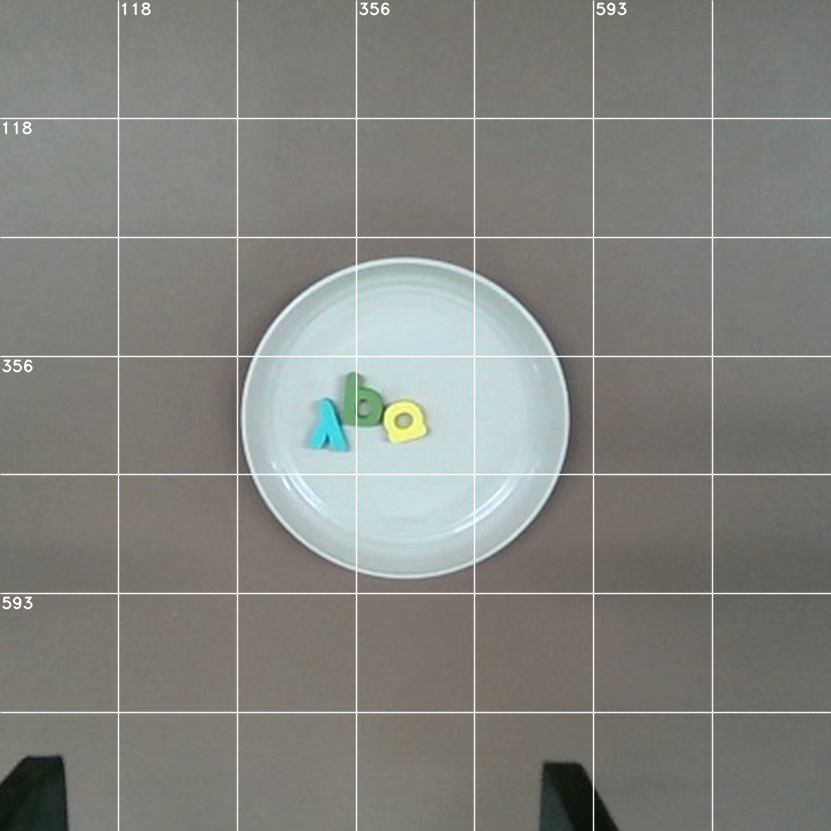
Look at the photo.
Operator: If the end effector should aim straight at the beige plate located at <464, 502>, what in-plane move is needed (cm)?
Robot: Right by 7.9 cm and up by 0.7 cm
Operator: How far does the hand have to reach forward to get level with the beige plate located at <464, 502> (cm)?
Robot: 36.1 cm
